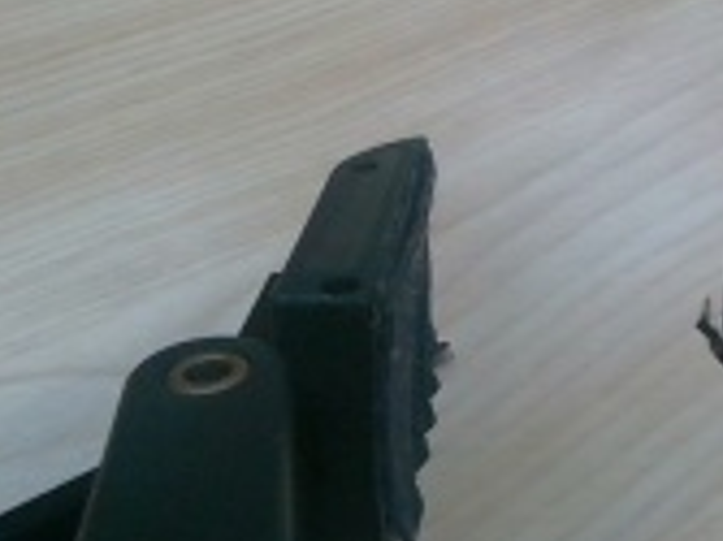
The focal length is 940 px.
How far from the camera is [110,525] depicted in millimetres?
61

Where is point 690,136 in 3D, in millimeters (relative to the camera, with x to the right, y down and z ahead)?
(74, -30, 201)

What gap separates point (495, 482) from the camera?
17.1 centimetres

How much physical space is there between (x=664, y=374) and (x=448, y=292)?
4.5cm

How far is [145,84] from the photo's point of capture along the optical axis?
20.8 centimetres

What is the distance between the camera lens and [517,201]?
19.5cm

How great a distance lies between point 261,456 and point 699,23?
7.35 inches

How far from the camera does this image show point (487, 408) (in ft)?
0.58

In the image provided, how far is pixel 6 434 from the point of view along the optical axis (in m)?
0.18

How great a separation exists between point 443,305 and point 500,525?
0.140 ft

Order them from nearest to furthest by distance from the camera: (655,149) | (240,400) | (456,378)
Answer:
(240,400) < (456,378) < (655,149)

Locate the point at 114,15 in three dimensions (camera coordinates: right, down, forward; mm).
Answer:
(-54, -58, 216)

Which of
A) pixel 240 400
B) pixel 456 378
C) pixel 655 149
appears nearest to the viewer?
pixel 240 400

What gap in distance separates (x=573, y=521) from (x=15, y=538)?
0.12 metres

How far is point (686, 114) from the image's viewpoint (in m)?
0.20

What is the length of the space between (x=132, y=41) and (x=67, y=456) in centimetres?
9.1

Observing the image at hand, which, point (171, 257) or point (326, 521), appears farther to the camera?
point (171, 257)

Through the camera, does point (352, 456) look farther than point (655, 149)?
No

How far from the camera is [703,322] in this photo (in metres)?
0.18

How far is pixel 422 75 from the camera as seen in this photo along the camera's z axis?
0.685ft

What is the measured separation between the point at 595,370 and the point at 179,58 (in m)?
0.11

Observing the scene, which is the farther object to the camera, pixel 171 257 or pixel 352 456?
pixel 171 257

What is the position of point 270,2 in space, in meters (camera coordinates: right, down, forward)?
(-0.020, -0.062, 0.218)
